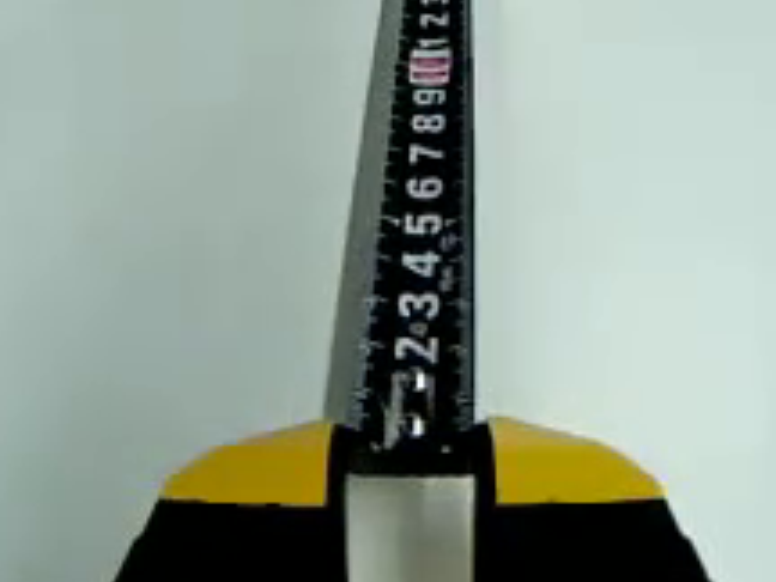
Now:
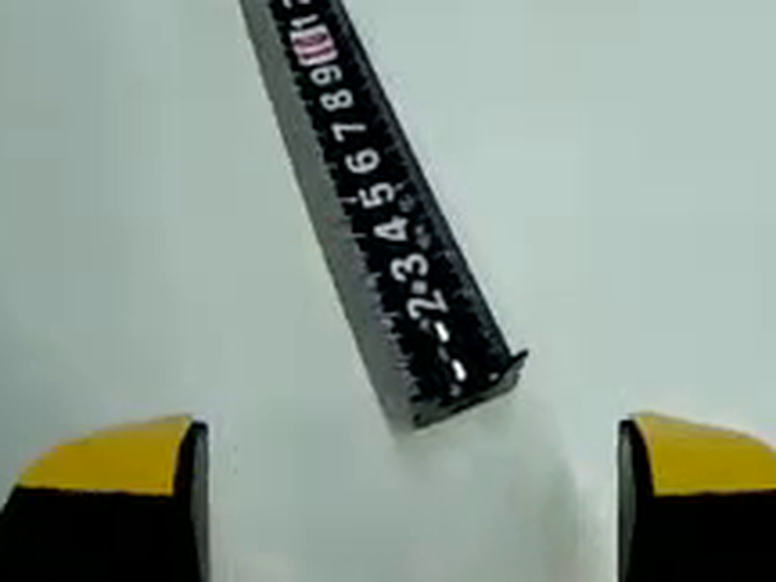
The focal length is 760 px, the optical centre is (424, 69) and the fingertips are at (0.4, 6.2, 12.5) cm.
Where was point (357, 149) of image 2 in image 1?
[425, 175]
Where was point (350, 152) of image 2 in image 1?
[417, 176]
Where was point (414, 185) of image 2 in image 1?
[463, 225]
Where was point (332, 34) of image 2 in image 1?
[452, 58]
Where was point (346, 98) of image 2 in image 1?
[438, 123]
